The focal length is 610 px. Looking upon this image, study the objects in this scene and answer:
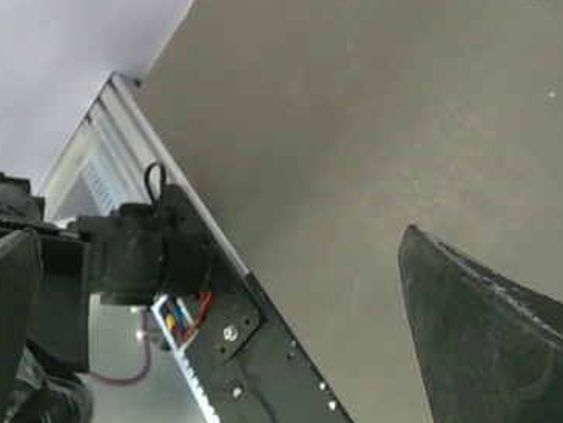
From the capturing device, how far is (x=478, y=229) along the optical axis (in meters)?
0.46

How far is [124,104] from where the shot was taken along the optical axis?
753 mm

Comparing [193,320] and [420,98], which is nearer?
[420,98]

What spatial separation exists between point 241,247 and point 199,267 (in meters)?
0.04

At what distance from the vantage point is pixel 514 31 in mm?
457

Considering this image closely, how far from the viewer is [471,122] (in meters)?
0.47

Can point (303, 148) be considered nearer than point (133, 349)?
Yes

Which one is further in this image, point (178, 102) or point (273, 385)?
point (178, 102)

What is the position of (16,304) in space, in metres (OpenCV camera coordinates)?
(-0.058, 0.020, 0.129)

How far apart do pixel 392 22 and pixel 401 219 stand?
6.81 inches

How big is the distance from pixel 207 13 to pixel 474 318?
2.065ft

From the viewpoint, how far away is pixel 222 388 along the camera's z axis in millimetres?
583

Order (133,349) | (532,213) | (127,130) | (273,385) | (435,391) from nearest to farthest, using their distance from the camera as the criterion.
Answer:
(435,391) < (532,213) < (273,385) < (133,349) < (127,130)

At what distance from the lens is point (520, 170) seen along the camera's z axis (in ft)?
1.46

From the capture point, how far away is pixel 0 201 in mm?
338

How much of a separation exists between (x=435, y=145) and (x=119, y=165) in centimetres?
41.3

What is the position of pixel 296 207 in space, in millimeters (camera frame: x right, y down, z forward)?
(14, -4, 563)

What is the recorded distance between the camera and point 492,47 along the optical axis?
18.37 inches

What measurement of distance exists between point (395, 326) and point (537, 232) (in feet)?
0.42

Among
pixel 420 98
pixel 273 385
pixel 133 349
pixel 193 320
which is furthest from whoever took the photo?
pixel 133 349

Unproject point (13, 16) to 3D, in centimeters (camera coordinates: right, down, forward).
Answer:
(-30.6, -22.2, 65.0)

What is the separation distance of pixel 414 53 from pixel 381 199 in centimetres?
12.6

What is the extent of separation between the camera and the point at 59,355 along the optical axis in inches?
8.40
